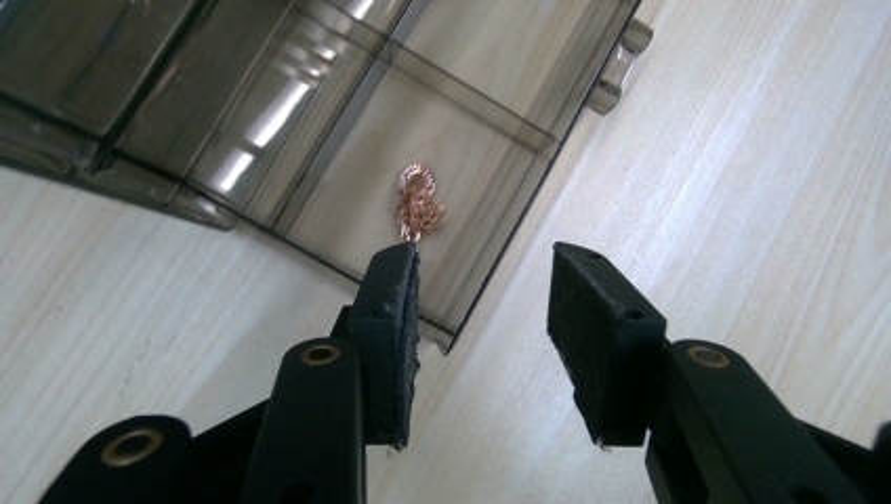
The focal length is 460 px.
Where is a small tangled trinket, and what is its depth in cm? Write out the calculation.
Position in the image: (419, 211)
Edge pixels: (421, 164), (421, 236)
Apparent size = 236 - 164 = 72 px
Real size: about 2.6 cm
Distance from the camera = focal length * real size / apparent size = 460 * 2.6 / 72 = 16.6 cm
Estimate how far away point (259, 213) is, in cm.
16.2
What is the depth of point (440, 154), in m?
0.167
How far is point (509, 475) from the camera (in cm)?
16.1
